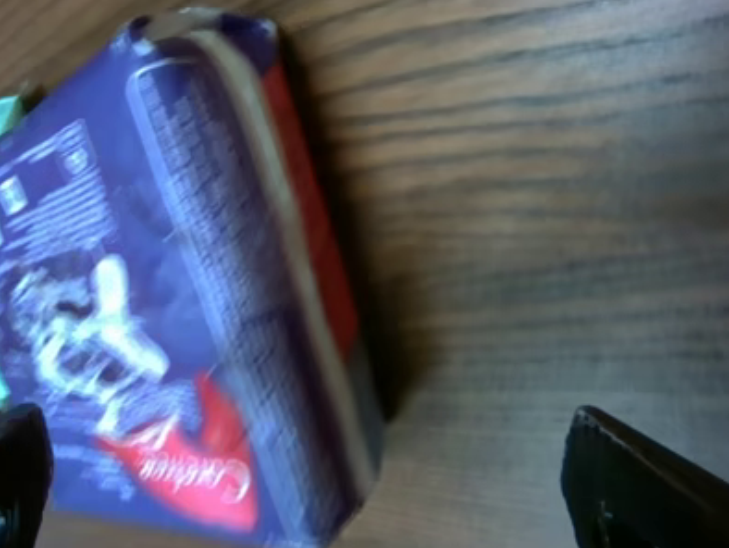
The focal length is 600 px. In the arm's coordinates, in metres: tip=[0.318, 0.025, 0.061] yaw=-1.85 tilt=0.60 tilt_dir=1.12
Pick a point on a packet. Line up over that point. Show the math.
Packet: pixel (134, 213)
Going straight down, the gripper lands at: (462, 282)
Offset right in the image ≈ -0.055 m
Offset up in the image ≈ 0.023 m
Image right, in the arm's axes = (cos(yaw), sin(yaw)) = (cos(-1.85), sin(-1.85)) = (-0.276, -0.961)
Image up, in the arm's axes = (-sin(yaw), cos(yaw)) = (0.961, -0.276)
Move = offset right × image right + offset up × image up = -0.055 × (-0.276, -0.961) + 0.023 × (0.961, -0.276) = (0.037, 0.047) m
New position = tip + move = (0.318, 0.025) + (0.037, 0.047) = (0.355, 0.072) m
Length of the move = √(0.037² + 0.047²) = 0.060 m
Lined up to begin with (within 0.02 m)? 0.060 ≥ 0.02, so no
